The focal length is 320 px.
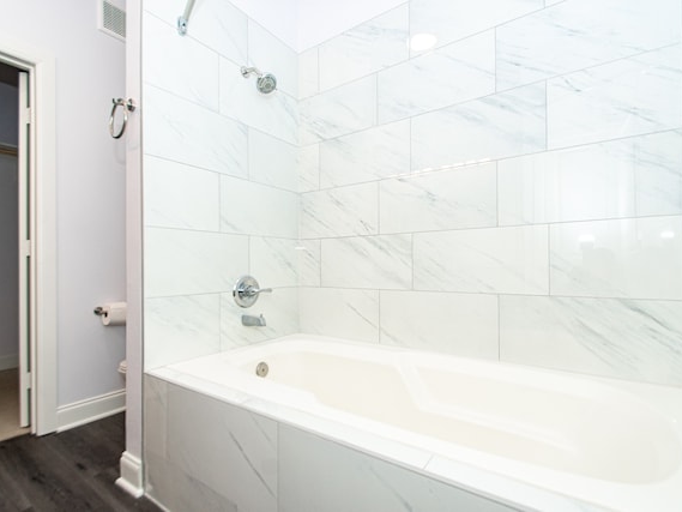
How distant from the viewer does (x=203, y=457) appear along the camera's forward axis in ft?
3.47

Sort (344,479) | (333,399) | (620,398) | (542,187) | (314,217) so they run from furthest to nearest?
(314,217) → (333,399) → (542,187) → (620,398) → (344,479)

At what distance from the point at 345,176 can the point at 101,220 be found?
1.53 metres

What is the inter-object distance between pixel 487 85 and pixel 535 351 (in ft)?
3.65

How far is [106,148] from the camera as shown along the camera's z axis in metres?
2.01

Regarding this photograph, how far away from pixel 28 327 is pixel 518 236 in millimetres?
2490

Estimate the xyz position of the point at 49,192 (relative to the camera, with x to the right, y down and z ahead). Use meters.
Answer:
(-1.57, -0.34, 1.75)

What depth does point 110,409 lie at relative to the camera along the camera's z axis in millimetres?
1971

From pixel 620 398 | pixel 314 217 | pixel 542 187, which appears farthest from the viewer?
pixel 314 217

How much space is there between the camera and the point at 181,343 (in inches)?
54.6

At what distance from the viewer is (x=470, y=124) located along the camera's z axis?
1.41 meters

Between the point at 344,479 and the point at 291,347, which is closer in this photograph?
the point at 344,479

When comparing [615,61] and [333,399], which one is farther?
[333,399]

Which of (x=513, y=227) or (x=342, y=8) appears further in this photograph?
(x=342, y=8)

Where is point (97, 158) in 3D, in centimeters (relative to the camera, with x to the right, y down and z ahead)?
(-147, -59, 197)

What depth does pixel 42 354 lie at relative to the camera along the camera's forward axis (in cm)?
172

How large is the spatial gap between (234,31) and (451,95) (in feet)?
3.70

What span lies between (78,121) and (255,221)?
123cm

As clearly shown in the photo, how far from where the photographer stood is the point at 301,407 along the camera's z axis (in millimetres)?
907

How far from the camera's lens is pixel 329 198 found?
185 cm

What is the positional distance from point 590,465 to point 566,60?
1414 mm

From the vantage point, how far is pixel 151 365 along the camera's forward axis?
1.29 meters

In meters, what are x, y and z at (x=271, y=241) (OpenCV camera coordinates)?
(-0.39, -0.08, 1.81)
